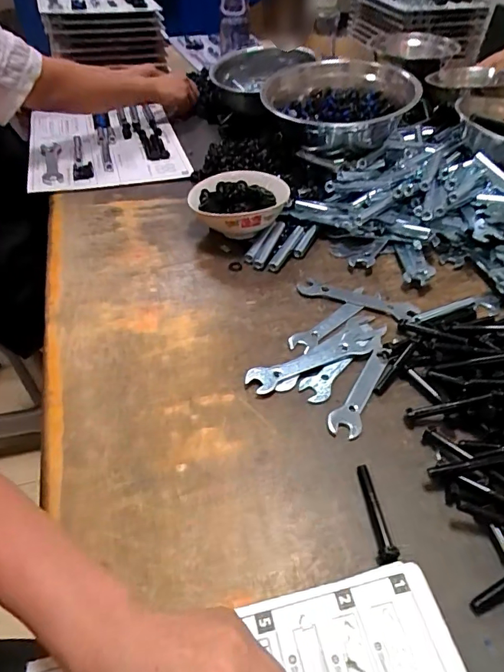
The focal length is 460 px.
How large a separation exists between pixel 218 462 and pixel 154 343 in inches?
6.60

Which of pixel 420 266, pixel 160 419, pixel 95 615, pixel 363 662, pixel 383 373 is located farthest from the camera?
pixel 420 266

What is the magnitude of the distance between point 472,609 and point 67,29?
1287mm

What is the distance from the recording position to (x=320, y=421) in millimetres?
455

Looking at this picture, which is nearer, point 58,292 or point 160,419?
point 160,419

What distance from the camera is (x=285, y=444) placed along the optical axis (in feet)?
1.421

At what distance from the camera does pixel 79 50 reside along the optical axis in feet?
3.692

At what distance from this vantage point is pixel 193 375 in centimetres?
49.2

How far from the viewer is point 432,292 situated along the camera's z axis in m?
0.618

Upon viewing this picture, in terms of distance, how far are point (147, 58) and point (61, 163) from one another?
546 mm

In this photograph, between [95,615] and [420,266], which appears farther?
[420,266]

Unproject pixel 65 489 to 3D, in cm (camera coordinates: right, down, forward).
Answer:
(-16.2, 13.4, 39.7)

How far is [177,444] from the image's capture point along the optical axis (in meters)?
0.433

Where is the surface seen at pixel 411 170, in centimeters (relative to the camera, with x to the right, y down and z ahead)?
(26.3, -27.3, 75.1)

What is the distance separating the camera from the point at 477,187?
0.696 metres

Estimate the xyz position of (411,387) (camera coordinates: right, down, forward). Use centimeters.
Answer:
(17.3, 5.6, 49.6)

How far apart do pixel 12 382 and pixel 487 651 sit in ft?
4.817

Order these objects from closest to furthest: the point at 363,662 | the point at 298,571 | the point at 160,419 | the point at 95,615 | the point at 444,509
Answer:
the point at 95,615
the point at 363,662
the point at 298,571
the point at 444,509
the point at 160,419

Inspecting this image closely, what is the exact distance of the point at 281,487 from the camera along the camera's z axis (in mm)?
404

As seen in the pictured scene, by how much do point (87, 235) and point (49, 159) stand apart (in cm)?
28.7

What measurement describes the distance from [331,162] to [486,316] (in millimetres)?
366

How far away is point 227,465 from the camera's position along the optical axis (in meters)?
0.418

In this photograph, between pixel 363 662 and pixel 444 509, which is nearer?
pixel 363 662
